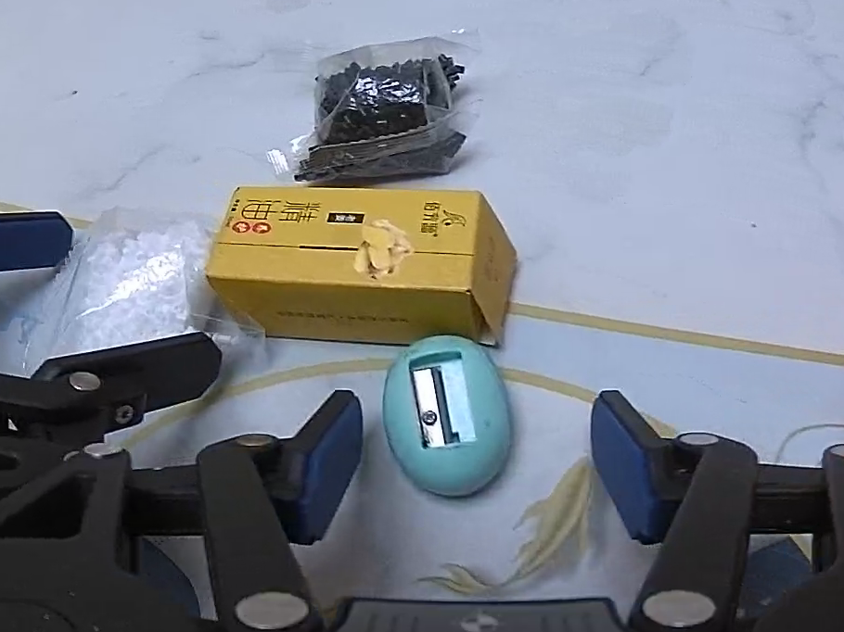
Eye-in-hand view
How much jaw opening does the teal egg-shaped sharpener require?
3.0 cm
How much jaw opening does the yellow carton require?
4.0 cm
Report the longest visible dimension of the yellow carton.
8.2 cm
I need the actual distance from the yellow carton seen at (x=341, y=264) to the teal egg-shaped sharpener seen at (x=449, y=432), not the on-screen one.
4.8 cm
